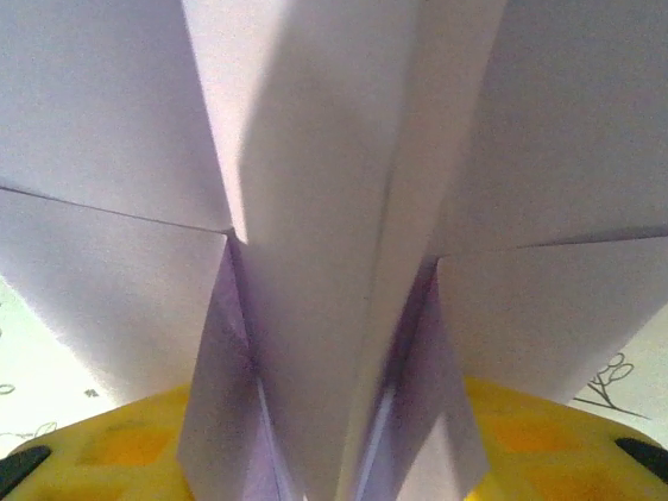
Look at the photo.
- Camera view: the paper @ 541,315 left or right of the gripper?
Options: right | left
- right
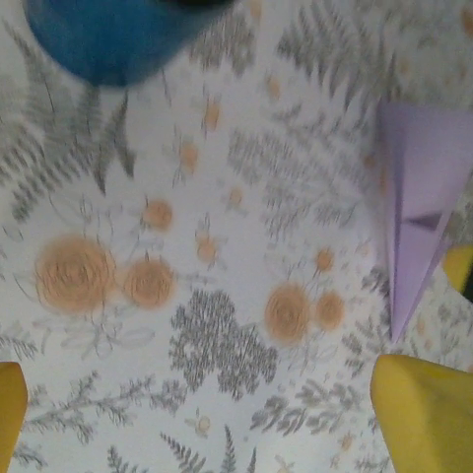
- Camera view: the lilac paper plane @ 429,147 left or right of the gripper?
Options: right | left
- right
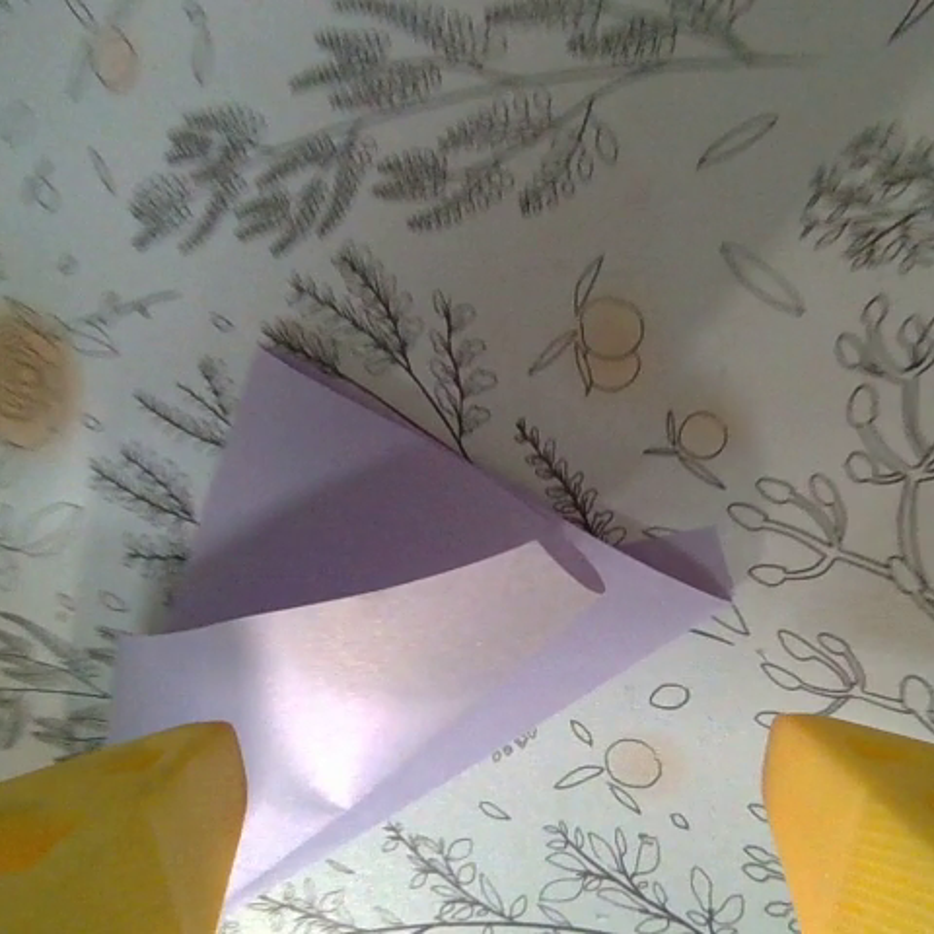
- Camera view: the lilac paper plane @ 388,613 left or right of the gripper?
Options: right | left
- left
